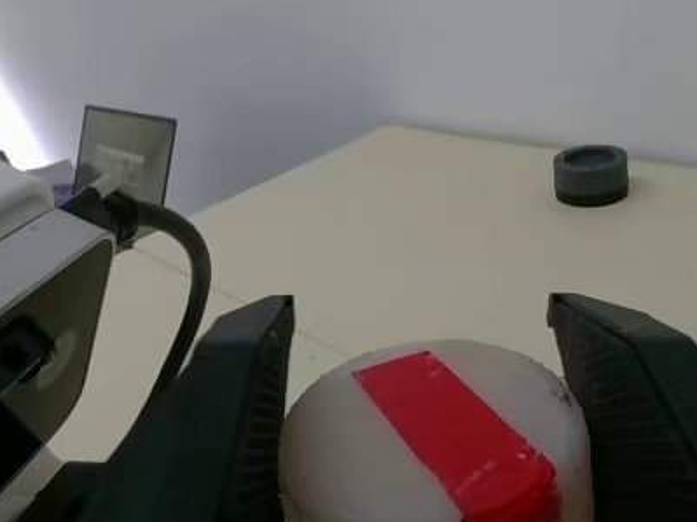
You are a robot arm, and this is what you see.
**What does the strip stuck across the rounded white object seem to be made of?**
Glossy tape

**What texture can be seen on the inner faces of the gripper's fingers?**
Fine ridges

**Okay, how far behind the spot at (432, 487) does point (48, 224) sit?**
1.6 inches

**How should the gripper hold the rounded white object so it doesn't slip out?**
Close both fingers evenly on its opposite sides and squeeze gently but firmly.

